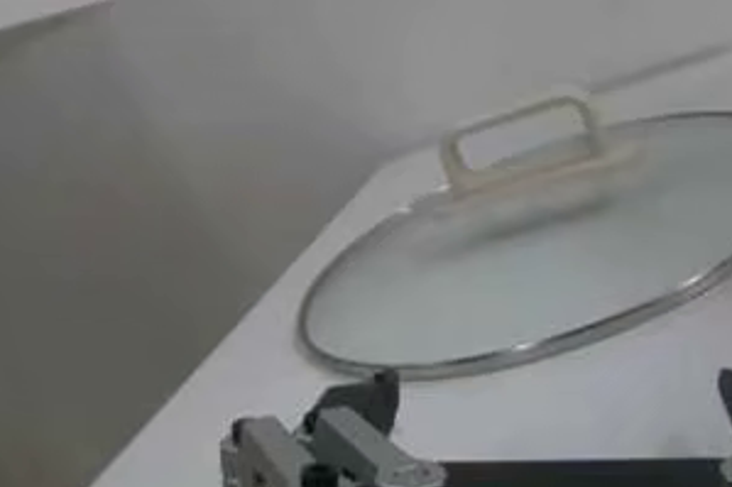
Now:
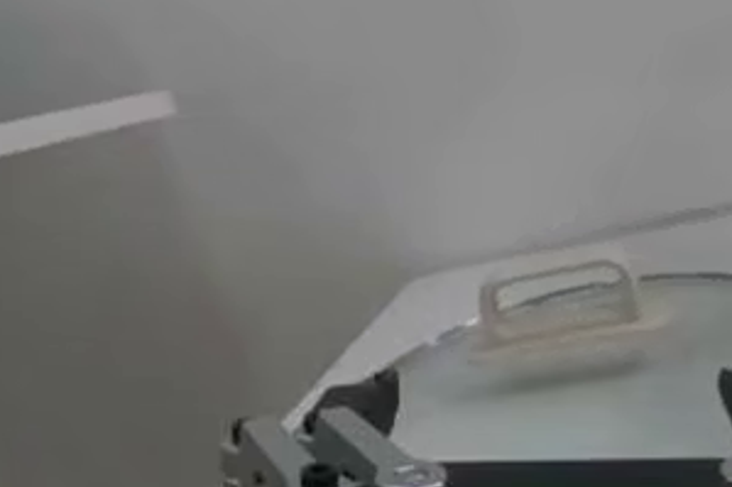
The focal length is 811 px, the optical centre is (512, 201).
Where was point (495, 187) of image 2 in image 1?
[459, 58]
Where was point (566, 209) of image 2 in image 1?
[533, 74]
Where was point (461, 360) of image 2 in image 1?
[430, 218]
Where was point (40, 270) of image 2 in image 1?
[10, 192]
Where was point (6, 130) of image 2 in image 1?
out of view
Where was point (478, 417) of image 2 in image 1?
[450, 269]
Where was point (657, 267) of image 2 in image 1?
[626, 118]
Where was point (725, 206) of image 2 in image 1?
[694, 55]
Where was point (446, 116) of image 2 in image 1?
out of view
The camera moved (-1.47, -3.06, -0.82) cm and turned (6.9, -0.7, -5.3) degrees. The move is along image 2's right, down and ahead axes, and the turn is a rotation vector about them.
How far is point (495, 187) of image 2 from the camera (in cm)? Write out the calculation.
Same point in image 1: (459, 58)
Lens distortion: small
With the camera's turn undone = (459, 58) rotated by (-6.9, 0.7, 5.3) degrees = (478, 153)
Parallax in y = 153 - 187 = -34 px
Pixels from centre = 153 - 201 = -48 px
Depth = (focal length * move down - pixels from centre * move ahead) / parallax = (811 * (-3.06) - (-48) * (-0.82)) / (-34) = (-2481.66 - 39.36) / (-34) = -2521.02 / (-34) = 74.1 cm
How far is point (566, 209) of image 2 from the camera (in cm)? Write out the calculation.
Same point in image 1: (533, 74)
Lens distortion: small
With the camera's turn undone = (533, 74) rotated by (-6.9, 0.7, 5.3) degrees = (550, 175)
Parallax in y = 175 - 209 = -34 px
Pixels from centre = 175 - 201 = -26 px
Depth = (focal length * move down - pixels from centre * move ahead) / parallax = (811 * (-3.06) - (-26) * (-0.82)) / (-34) = (-2481.66 - 21.32) / (-34) = -2502.98 / (-34) = 73.6 cm
